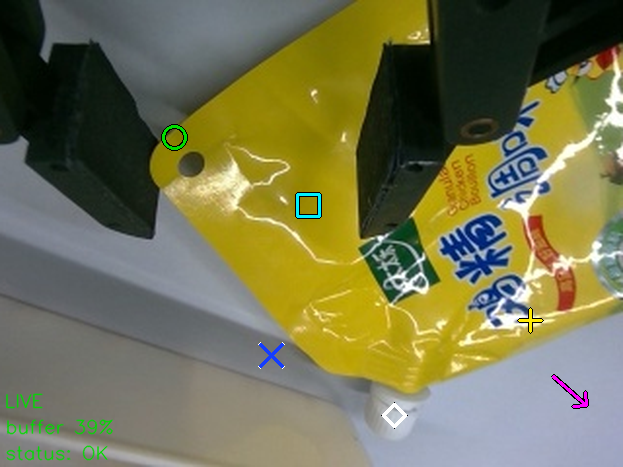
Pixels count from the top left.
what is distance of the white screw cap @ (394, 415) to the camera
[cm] Approximately 15.8 cm.
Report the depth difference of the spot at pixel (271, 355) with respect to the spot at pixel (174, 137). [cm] Approximately 7.3 cm.
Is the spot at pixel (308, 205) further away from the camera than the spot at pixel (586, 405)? No.
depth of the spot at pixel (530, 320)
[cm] Approximately 15.7 cm.
